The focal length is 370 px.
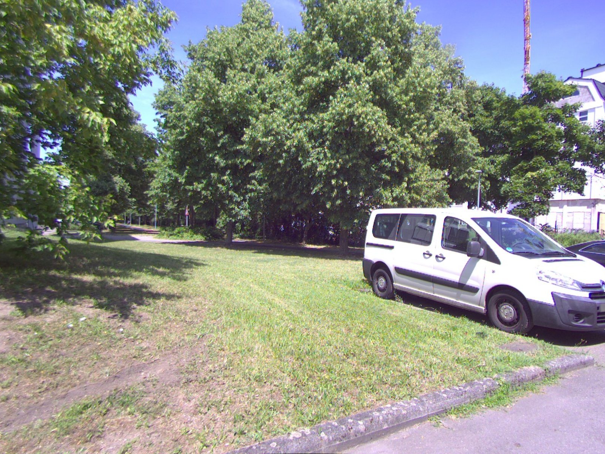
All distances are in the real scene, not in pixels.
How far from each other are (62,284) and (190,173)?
1820 cm

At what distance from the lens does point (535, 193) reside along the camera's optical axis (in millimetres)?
19038

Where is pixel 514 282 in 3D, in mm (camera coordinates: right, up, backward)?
(3076, -769, -5341)

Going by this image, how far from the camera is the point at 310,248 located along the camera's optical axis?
818 inches

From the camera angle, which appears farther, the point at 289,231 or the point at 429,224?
the point at 289,231

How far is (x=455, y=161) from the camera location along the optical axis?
2114cm

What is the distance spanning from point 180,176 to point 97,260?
45.6 feet

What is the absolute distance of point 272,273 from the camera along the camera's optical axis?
8.80 meters

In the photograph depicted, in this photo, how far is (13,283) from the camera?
430 centimetres

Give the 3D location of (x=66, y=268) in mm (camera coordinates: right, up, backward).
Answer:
(-3506, -595, -5597)

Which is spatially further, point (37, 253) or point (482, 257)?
point (37, 253)

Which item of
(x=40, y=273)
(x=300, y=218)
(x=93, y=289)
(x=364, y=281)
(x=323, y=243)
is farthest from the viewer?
(x=300, y=218)

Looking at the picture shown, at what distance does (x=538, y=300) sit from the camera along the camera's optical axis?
5.07 metres

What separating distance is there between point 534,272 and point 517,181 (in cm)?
1643

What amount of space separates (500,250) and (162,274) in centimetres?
543

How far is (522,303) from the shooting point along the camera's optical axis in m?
5.27

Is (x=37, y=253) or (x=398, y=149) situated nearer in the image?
(x=37, y=253)

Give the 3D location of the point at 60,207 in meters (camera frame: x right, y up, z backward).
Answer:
(-3.27, 0.25, -5.09)

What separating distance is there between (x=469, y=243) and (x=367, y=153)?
10303 millimetres

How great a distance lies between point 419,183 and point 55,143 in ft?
39.7

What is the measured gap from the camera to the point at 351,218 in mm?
14913

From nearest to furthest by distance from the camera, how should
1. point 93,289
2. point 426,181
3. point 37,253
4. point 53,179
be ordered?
point 93,289
point 53,179
point 37,253
point 426,181

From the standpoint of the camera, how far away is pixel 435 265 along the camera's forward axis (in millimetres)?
6693
